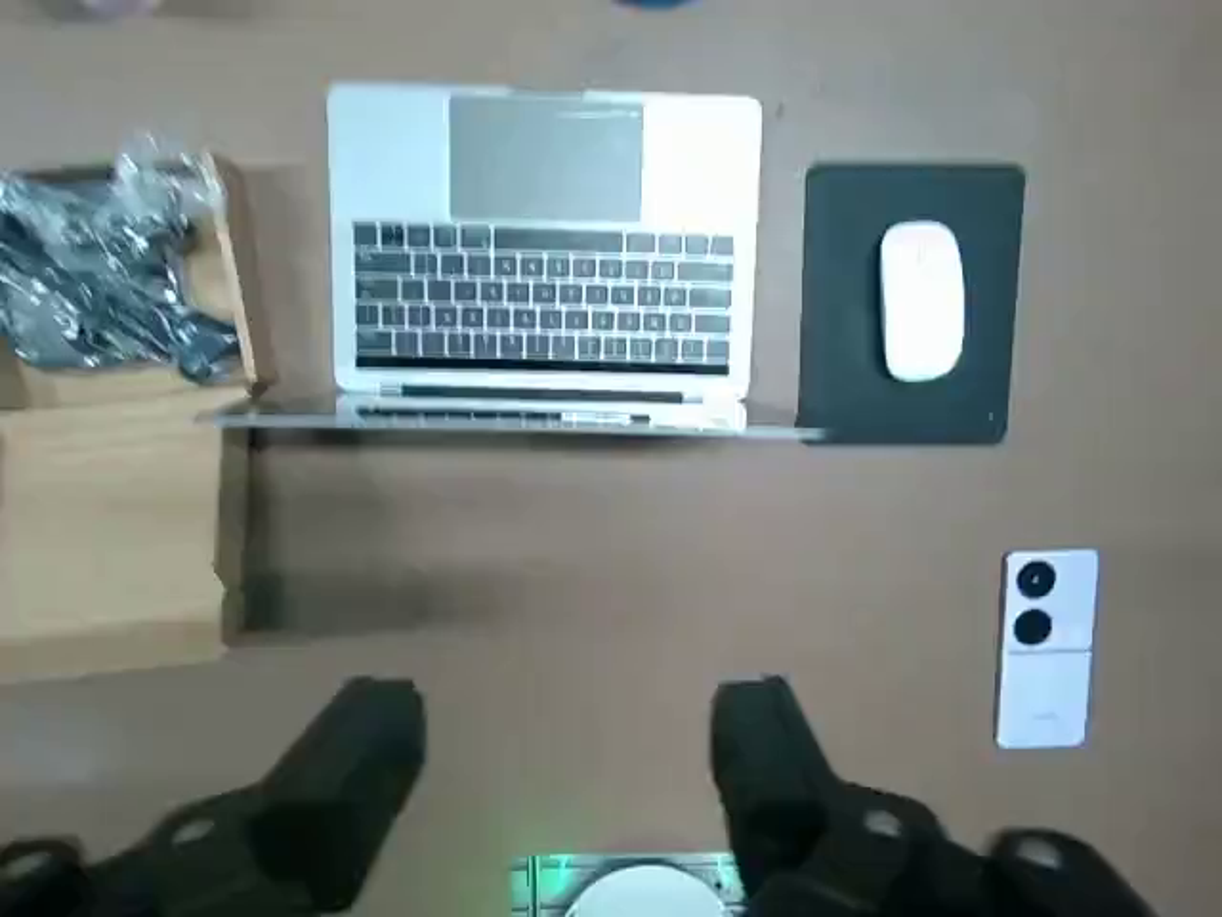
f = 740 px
Question: To pick up the white mouse at column 919, row 258, how wide is it across, in centimeters? Roughly is fine. Just the number.
Answer: 6

Question: Looking at the silver laptop, how wide is it, in centimeters? Roughly is fine. Just the number.
Answer: 30

Question: Please, the length of the white mouse at column 919, row 258, in centimeters? Roughly is fine. Just the number.
Answer: 11

Question: need distance the silver laptop at column 545, row 249 to the white mouse at column 919, row 258
Use centimeters. Roughly is fine. Just the number.
Answer: 27

